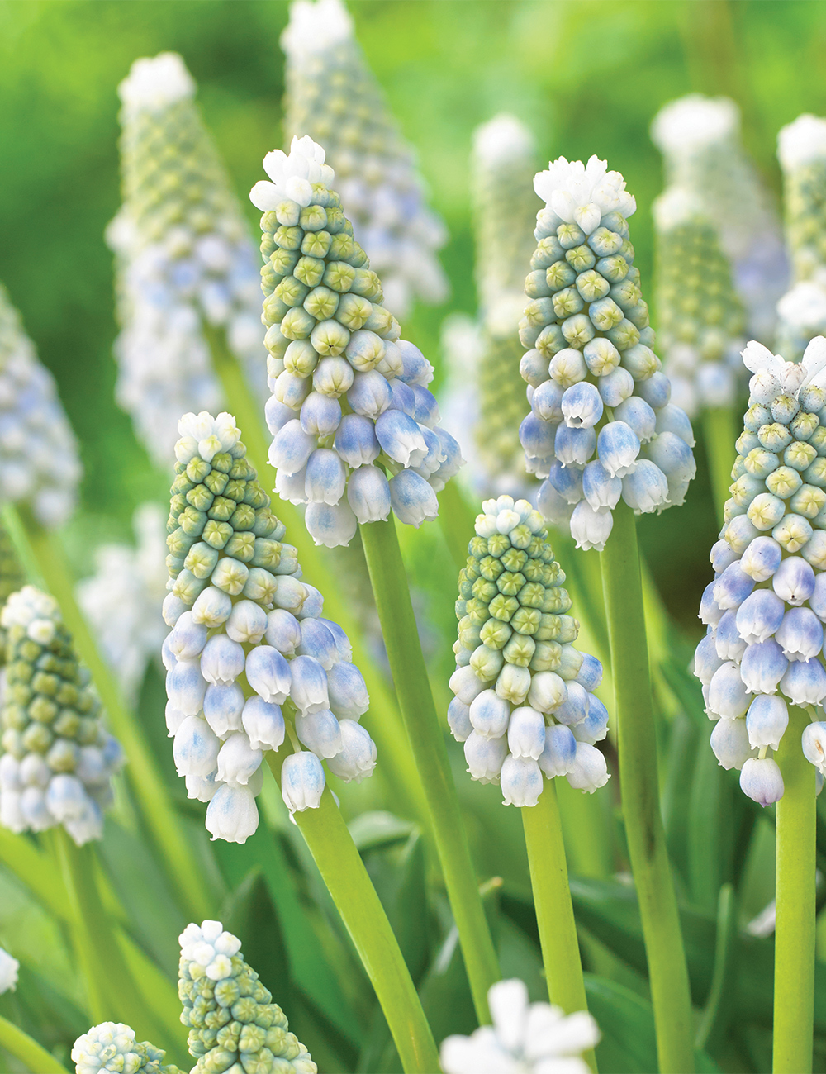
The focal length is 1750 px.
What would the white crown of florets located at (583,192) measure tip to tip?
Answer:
0.4 inches
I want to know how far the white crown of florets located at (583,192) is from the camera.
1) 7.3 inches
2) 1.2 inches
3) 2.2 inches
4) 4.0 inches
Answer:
1
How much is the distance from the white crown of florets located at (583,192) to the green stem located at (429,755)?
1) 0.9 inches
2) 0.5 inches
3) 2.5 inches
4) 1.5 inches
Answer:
3
